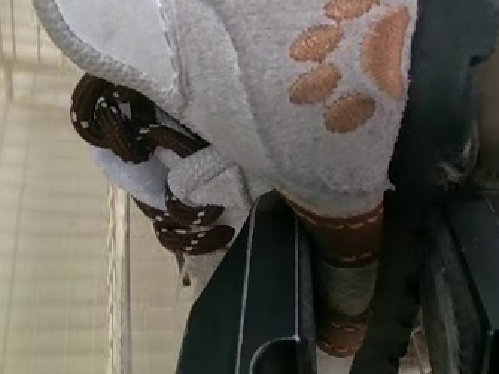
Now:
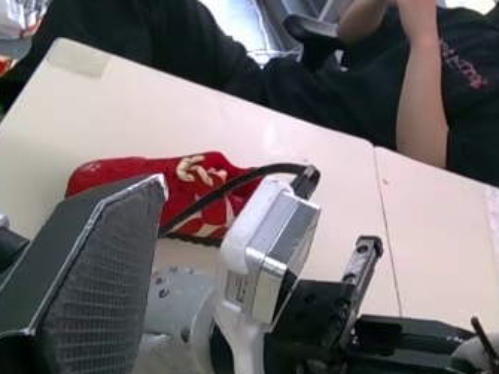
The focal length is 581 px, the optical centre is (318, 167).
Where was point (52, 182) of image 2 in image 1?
out of view
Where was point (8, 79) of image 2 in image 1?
out of view
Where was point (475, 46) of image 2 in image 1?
out of view
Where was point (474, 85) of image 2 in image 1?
out of view
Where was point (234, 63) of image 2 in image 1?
out of view
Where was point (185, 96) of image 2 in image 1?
out of view
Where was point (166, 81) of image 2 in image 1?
out of view
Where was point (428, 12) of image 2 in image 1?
out of view
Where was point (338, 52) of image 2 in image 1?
out of view
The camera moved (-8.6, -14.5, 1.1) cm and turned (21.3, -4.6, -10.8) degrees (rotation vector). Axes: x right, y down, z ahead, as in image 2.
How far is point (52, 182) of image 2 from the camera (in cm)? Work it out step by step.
Match in image 1: out of view, so can't triangulate
Depth ≈ 48.6 cm
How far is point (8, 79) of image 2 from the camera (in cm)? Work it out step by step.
Match in image 1: out of view, so can't triangulate
Depth ≈ 82.4 cm
